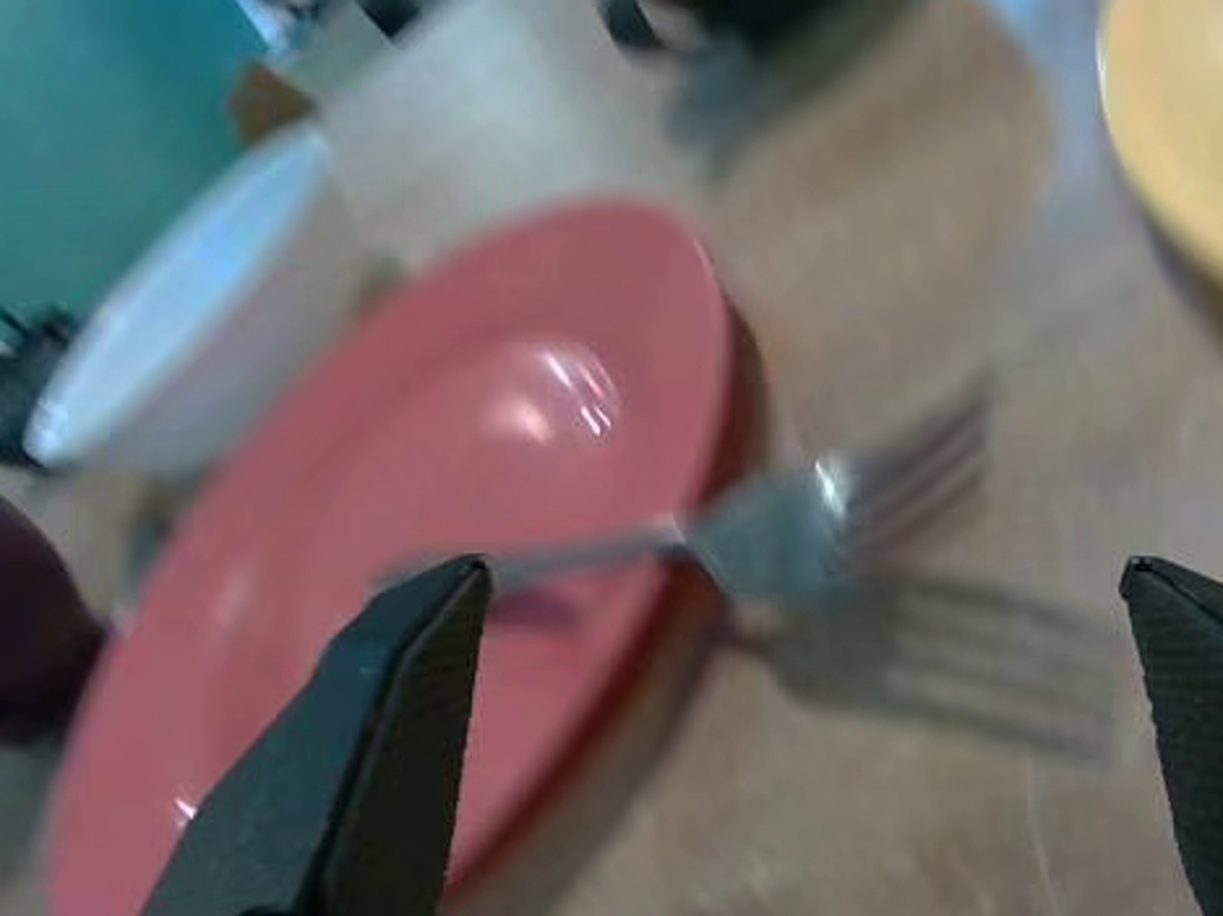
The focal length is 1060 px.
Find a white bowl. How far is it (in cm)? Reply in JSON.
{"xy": [251, 283], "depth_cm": 31.1}
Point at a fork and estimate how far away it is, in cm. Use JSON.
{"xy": [788, 533], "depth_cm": 15.6}
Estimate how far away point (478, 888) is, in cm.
17.4
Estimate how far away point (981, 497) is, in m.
0.161
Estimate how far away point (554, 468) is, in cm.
23.6
